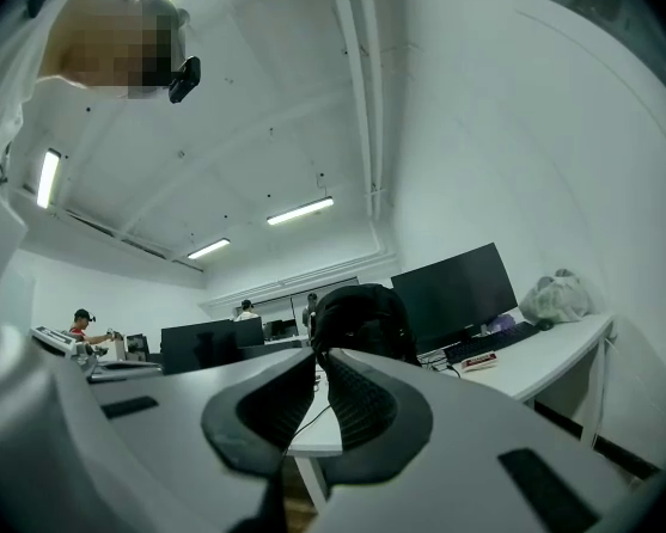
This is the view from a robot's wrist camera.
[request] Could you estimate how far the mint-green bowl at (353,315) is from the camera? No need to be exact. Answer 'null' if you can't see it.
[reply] null
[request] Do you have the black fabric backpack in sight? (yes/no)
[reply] Yes
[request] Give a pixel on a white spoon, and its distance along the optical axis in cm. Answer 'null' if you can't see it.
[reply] null
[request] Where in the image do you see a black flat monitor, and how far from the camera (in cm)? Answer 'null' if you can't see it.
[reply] (456,293), 81 cm
